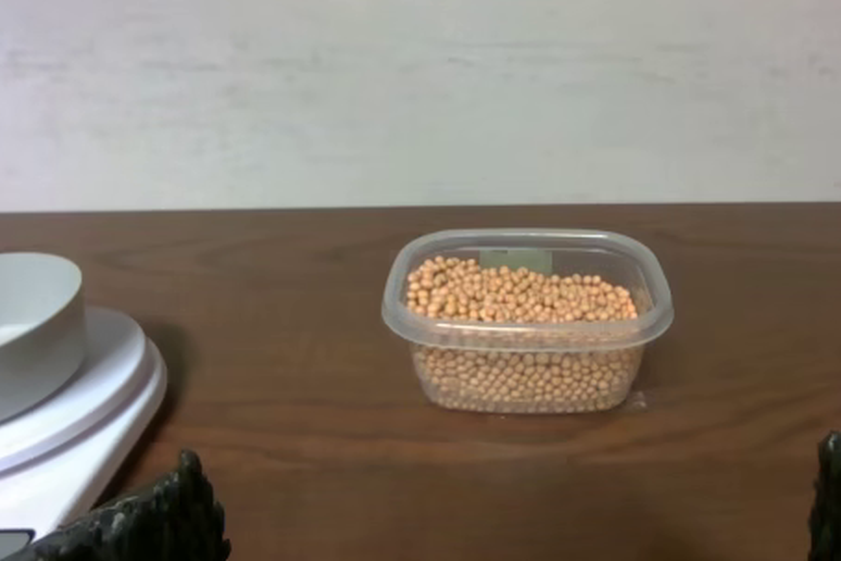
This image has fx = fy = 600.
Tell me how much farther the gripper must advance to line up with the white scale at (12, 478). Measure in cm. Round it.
Around 15 centimetres forward.
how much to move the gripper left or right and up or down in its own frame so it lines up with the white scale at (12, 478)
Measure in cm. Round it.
Go 23 centimetres left and 12 centimetres down.
